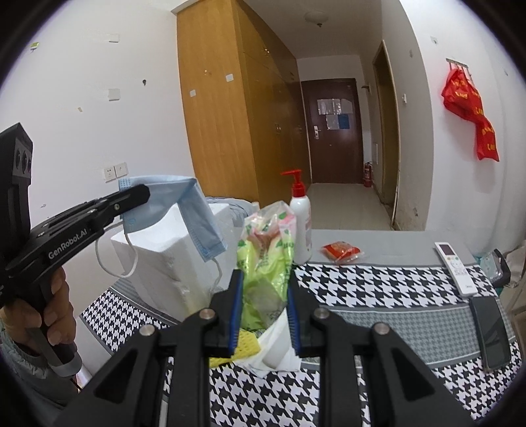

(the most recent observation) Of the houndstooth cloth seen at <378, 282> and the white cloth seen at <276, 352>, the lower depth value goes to the white cloth.
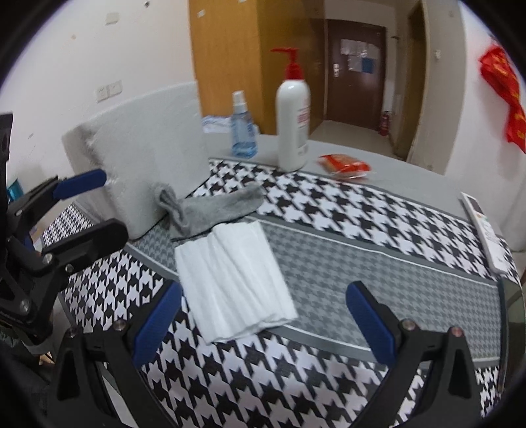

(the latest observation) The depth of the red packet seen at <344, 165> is 29 centimeters.
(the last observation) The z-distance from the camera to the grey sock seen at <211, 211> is 23 centimeters.
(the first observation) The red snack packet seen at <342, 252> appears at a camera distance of 41 centimeters.
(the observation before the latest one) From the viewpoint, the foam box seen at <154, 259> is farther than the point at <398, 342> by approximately 19 centimeters.
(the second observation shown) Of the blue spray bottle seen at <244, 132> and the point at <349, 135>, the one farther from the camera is the point at <349, 135>.
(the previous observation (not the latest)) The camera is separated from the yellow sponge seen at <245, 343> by 25 centimeters.
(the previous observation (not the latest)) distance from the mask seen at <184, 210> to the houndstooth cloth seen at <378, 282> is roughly 36 centimeters
